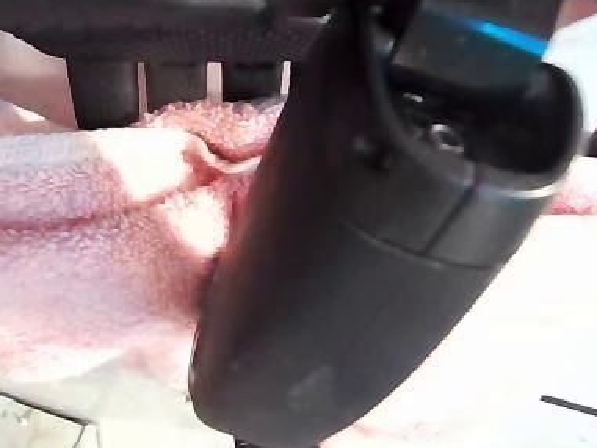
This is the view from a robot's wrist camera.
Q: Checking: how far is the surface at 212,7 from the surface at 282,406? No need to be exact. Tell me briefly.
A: I'd say 72 mm.
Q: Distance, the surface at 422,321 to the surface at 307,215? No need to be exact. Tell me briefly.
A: 24 mm or so.
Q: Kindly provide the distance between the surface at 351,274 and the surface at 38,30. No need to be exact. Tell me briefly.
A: Looks like 55 mm.
